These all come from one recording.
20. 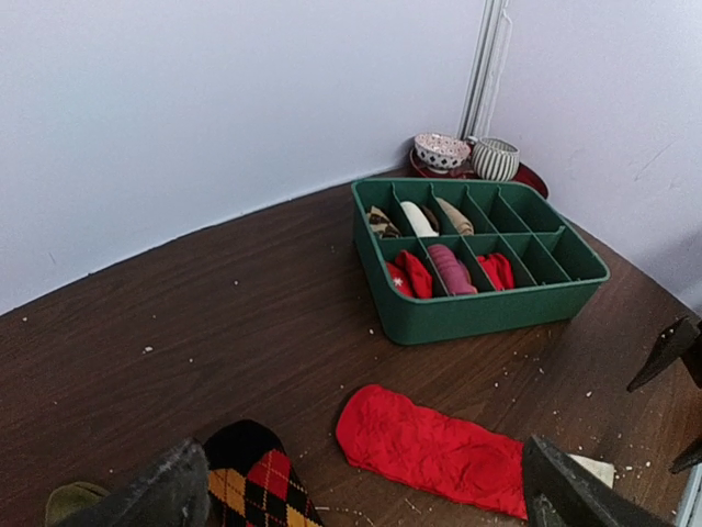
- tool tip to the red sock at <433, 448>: 9 inches
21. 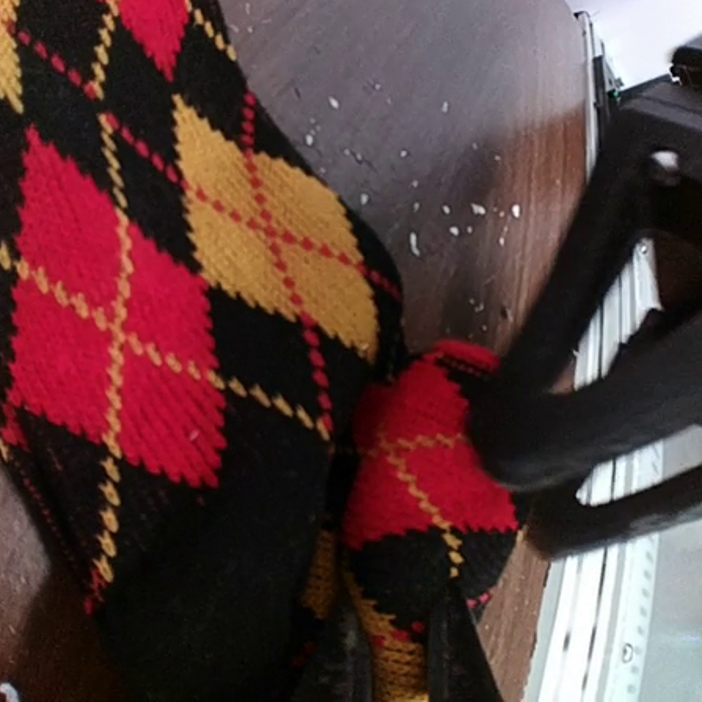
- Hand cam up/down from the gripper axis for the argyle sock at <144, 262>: Up
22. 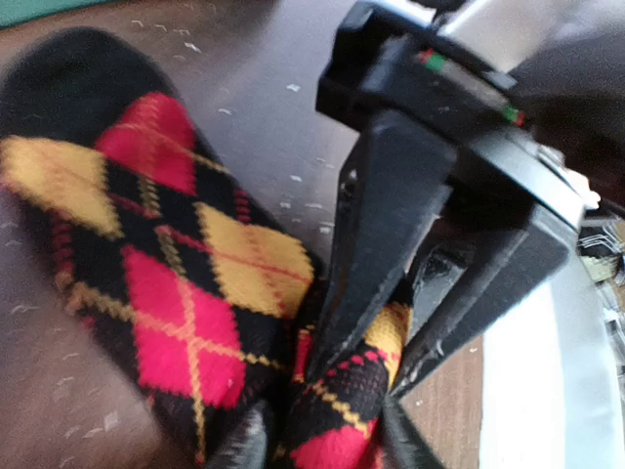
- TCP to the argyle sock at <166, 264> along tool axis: 1 inch
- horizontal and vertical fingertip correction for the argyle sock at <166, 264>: 2 inches left; 1 inch up
